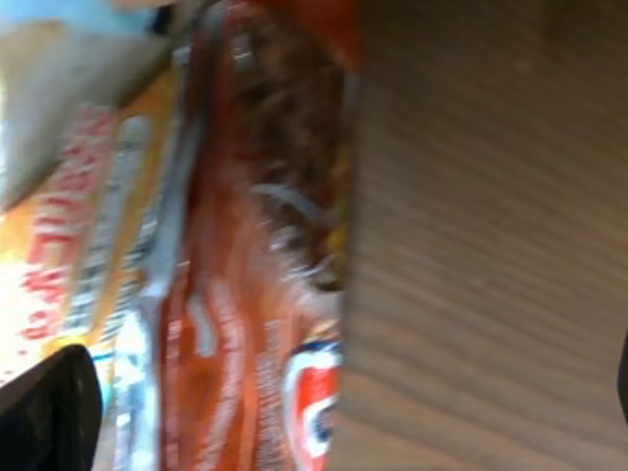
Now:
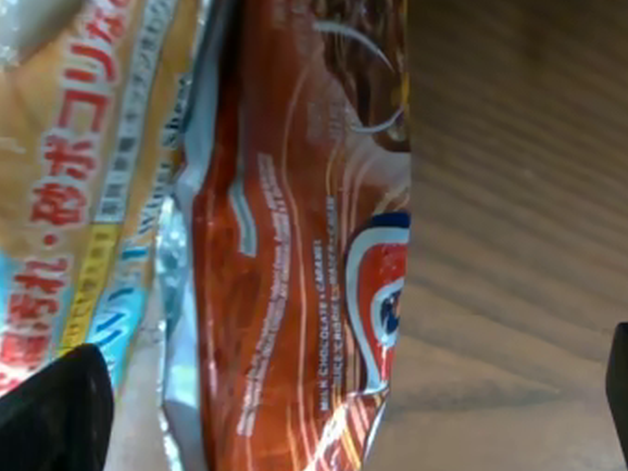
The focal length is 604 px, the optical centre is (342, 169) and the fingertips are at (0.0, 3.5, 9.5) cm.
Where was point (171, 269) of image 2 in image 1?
[134, 368]
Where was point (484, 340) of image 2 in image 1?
[435, 429]
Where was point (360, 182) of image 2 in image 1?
[294, 315]
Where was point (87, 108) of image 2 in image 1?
[58, 246]
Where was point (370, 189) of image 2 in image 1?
[302, 321]
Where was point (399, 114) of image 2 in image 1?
[330, 259]
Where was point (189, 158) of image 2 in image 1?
[153, 275]
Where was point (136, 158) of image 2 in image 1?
[102, 281]
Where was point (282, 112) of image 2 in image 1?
[228, 251]
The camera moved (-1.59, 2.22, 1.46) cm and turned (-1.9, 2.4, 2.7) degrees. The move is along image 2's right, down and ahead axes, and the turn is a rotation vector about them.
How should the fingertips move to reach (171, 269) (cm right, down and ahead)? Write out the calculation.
Same point in image 1: (134, 368)
Lens distortion: small
With the camera's turn undone = (134, 368) rotated by (1.9, -2.4, -2.7) degrees = (117, 359)
Parallax in y = 359 − 269 = 90 px
Pixels from centre = 359 − 169 = 190 px
Depth = (focal length × move down − pixels from centre × move ahead) ÷ parallax = (604 × 2.22 − 190 × 1.46) ÷ 90 = (1340.88 − 277.4) ÷ 90 = 1063.48 ÷ 90 = 11.8 cm
Right of the camera = (x − centre x) × depth ÷ focal length = (171 − 342) × 11.8 ÷ 604 = -3.3 cm
Down from the camera = (y − centre y) × depth ÷ focal length = (269 − 169) × 11.8 ÷ 604 = 2.0 cm
From the fingertips = (right, down, depth) − fingertips = (-3.3, 2.0, 11.8) − (0.0, 3.5, 9.5) = (-3.3, -1.5, 2.3) cm
If I closed now, would that point be between the fingertips? no
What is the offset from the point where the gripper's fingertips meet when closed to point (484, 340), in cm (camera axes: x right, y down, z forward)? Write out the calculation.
Same point in image 1: (435, 429)
Lens distortion: small
With the camera's turn undone = (435, 429) rotated by (1.9, -2.4, -2.7) degrees = (420, 400)
Parallax in x = 420 − 484 = -64 px
Pixels from centre = 420 − 342 = 78 px
Depth = (focal length × move right − pixels from centre × move ahead) ÷ parallax = (604 × (-1.59) − 78 × 1.46) ÷ (-64) = (-960.36 − 113.88) ÷ (-64) = -1074.24 ÷ (-64) = 16.8 cm
Right of the camera = (x − centre x) × depth ÷ focal length = (484 − 342) × 16.8 ÷ 604 = 3.9 cm
Down from the camera = (y − centre y) × depth ÷ focal length = (340 − 169) × 16.8 ÷ 604 = 4.8 cm
From the fingertips = (right, down, depth) − fingertips = (3.9, 4.8, 16.8) − (0.0, 3.5, 9.5) = (3.9, 1.3, 7.3) cm
If I closed now, would that point be between the fingertips? no
